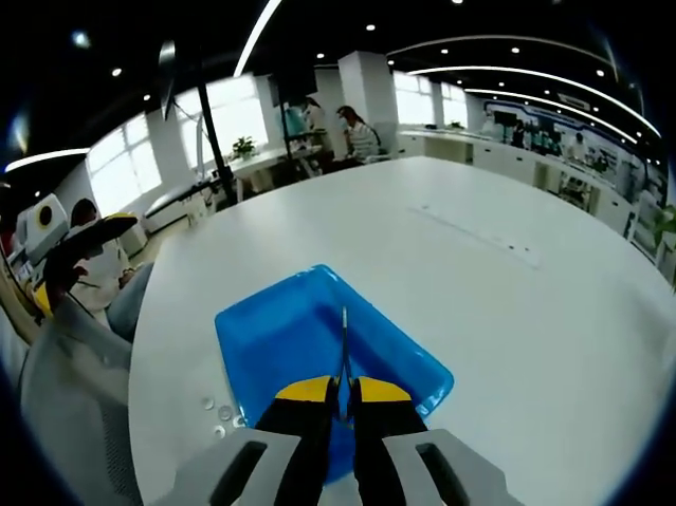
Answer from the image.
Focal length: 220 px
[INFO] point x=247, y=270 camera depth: 329 mm
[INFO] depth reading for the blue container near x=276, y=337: 209 mm
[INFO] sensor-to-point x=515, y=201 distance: 451 mm
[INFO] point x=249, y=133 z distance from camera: 3485 mm
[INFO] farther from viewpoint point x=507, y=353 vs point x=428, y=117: Point x=428, y=117
